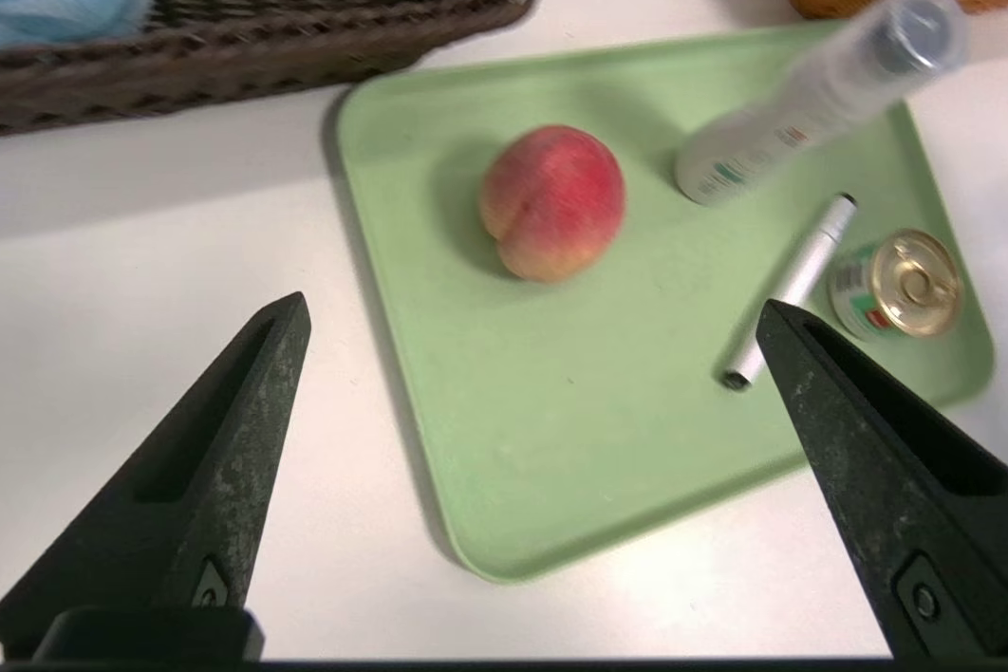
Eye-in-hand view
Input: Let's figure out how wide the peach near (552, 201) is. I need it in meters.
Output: Around 0.068m, I'd say.
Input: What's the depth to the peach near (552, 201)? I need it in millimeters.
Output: That's 268mm.
